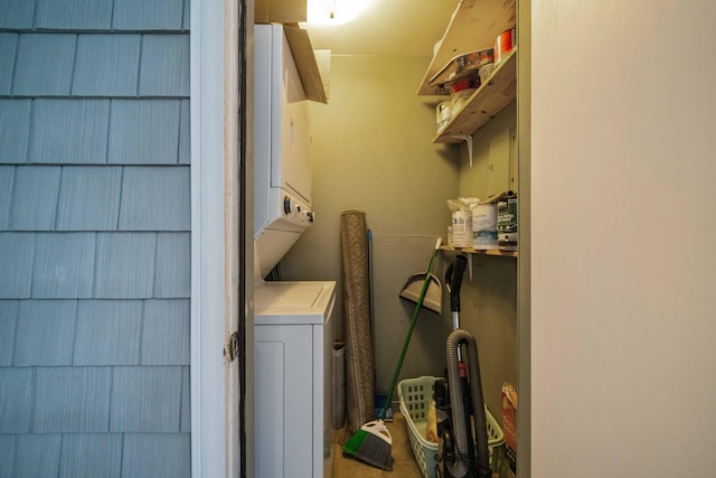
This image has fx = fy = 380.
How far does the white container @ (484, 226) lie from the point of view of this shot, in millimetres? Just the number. 1745
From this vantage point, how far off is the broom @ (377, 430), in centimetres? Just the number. 219.0
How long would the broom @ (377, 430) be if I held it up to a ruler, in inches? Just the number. 51.5
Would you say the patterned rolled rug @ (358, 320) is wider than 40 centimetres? nope
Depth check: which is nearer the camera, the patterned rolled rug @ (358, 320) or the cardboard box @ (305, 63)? cardboard box
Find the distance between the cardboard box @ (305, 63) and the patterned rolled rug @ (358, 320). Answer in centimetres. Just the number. 151.1
